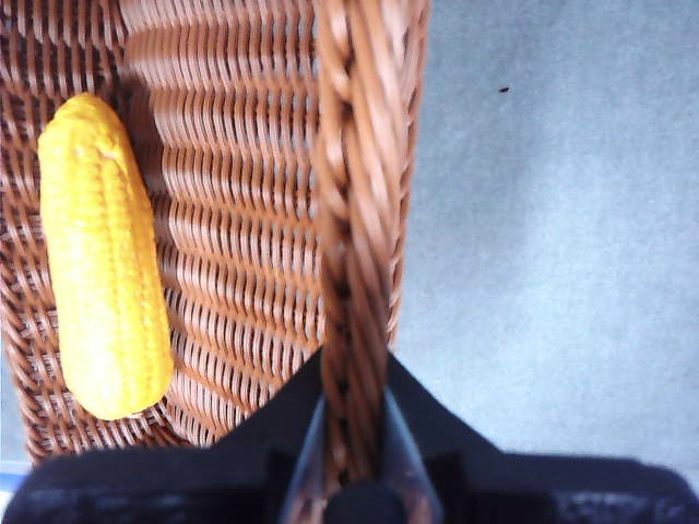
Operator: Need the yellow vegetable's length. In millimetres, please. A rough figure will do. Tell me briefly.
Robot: Judging from the image, the yellow vegetable is about 139 mm long.
